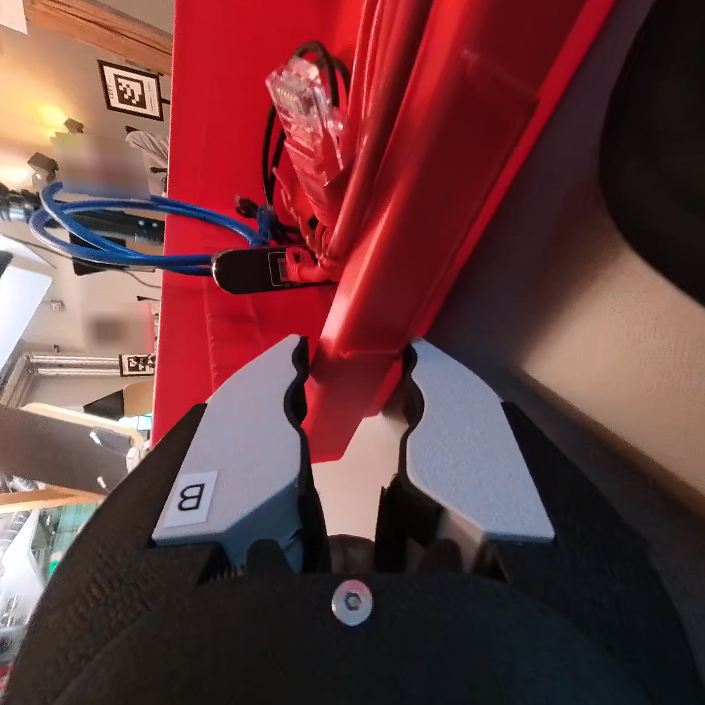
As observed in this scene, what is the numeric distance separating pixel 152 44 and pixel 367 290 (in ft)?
9.080

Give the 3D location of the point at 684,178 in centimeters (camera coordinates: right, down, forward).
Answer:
(6.2, -3.2, 6.4)

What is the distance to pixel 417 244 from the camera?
9.0 cm

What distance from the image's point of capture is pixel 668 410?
7.6 cm

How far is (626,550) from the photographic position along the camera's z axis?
0.188ft

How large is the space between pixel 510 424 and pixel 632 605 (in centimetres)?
3.9

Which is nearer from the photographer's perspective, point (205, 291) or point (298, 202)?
point (205, 291)

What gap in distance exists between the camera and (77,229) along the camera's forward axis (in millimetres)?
193

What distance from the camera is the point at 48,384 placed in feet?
16.300

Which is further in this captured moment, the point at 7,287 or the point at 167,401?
the point at 7,287

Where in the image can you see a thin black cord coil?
(273,160)

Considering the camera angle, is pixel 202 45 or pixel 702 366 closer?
pixel 702 366

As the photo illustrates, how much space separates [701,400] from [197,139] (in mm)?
344

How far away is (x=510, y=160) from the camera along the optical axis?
89mm

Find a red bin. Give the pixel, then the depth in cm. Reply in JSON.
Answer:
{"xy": [230, 88], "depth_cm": 27.3}

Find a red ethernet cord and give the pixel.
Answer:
(316, 171)

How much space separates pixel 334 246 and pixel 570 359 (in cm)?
7.3

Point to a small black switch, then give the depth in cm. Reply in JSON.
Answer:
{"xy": [252, 271], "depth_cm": 16.2}

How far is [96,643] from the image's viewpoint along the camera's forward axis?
0.047 metres

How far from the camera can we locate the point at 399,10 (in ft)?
0.219

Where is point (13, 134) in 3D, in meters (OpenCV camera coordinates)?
(-4.413, -2.826, 4.659)
